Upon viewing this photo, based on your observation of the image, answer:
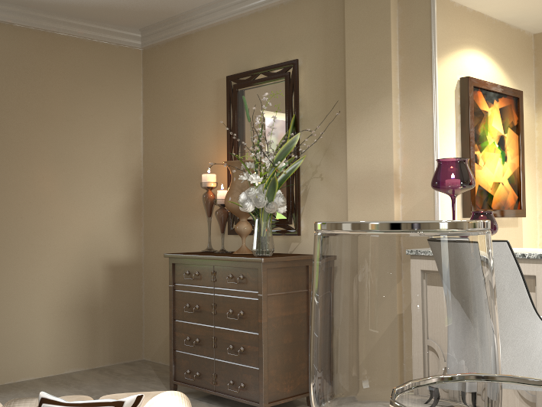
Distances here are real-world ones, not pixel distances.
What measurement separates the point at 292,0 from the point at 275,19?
16 cm

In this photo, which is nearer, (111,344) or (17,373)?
(17,373)

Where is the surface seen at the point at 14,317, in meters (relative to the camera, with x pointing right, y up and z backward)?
(-1.61, -0.72, -4.20)

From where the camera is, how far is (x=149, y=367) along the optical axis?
4609 mm

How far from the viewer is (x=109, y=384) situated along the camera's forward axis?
4135mm

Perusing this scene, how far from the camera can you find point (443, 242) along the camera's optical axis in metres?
0.83

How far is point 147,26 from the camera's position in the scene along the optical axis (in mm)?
4805

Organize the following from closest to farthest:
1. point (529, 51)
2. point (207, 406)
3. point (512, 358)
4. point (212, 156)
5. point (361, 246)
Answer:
point (361, 246), point (512, 358), point (207, 406), point (529, 51), point (212, 156)

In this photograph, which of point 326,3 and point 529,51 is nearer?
point 326,3

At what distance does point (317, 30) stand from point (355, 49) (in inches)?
13.9

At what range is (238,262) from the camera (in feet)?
11.5

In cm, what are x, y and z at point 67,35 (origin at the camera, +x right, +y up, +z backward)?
(-137, 113, -451)

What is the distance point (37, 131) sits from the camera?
433 cm

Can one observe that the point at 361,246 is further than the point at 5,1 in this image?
No

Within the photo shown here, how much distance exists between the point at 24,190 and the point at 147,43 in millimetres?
1397

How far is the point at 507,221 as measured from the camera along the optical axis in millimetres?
3710

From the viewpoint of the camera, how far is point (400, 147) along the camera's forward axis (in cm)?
336

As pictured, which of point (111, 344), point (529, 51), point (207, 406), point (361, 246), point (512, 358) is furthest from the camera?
point (111, 344)

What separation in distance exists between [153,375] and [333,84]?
220 cm

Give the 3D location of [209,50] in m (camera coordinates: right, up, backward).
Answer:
(-0.41, 1.00, -4.40)

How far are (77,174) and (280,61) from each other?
1618mm

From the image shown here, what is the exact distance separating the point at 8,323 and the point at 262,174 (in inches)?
76.4

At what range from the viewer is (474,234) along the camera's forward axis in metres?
0.86
